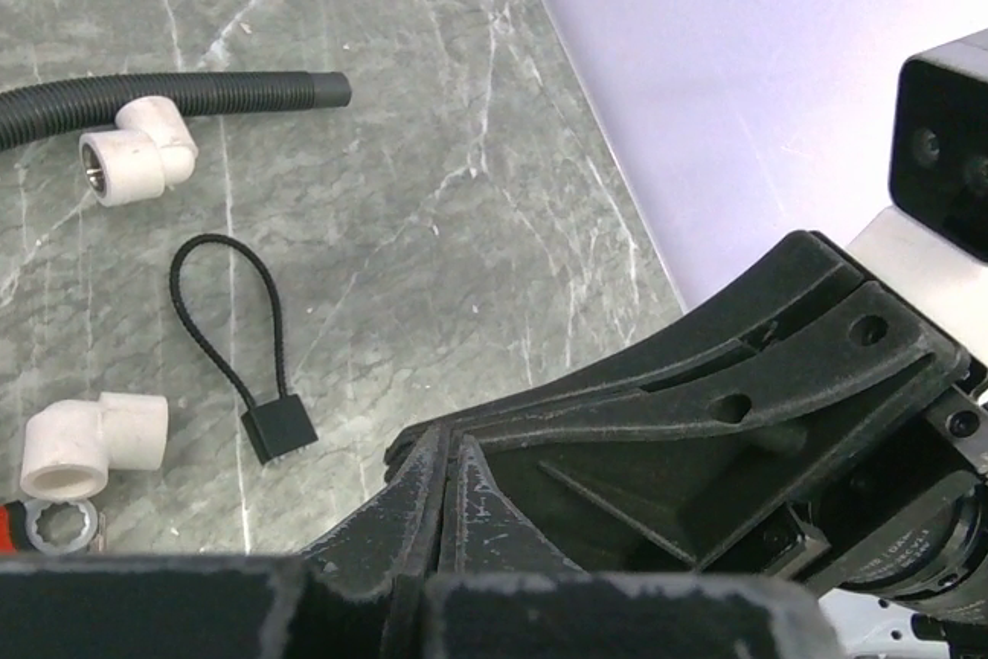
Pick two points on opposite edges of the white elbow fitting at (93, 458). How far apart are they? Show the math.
True size ≈ 4.3 cm
Opposite edges: (93, 401), (93, 495)
Size in pixels = 495 - 401 = 94 px
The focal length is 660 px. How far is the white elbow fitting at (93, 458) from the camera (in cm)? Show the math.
Distance from the camera = focal length · true size / size in pixels = 660 · 4.3 / 94 = 30.2 cm
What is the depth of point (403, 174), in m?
0.50
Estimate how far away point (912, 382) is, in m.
0.14
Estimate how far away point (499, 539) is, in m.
0.09
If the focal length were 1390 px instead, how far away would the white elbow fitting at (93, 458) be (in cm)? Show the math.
Distance from the camera = focal length · true size / size in pixels = 1390 · 4.3 / 94 = 63.6 cm
